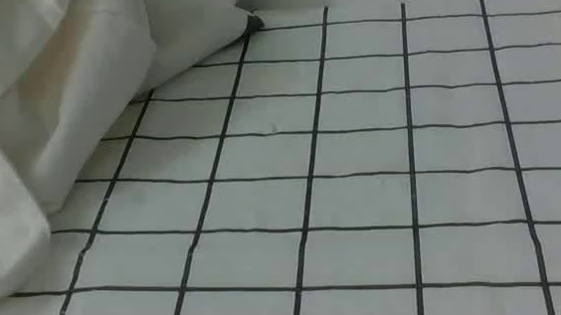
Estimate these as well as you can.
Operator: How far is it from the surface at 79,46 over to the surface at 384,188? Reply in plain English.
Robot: Measured point to point, the surface at 79,46 and the surface at 384,188 are 0.156 m apart.
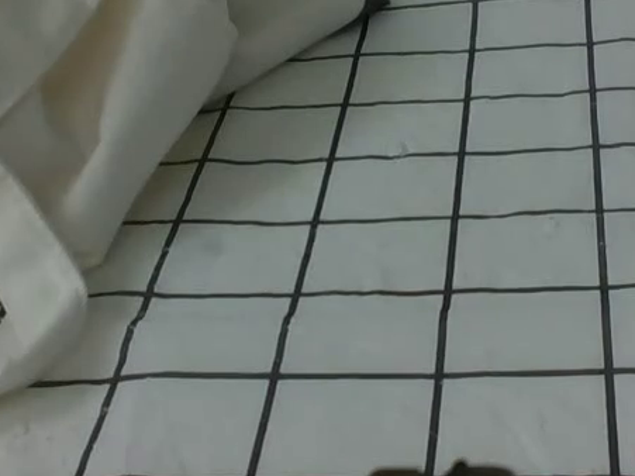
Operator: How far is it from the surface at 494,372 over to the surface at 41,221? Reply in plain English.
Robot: Measured point to point, the surface at 494,372 and the surface at 41,221 are 0.149 m apart.
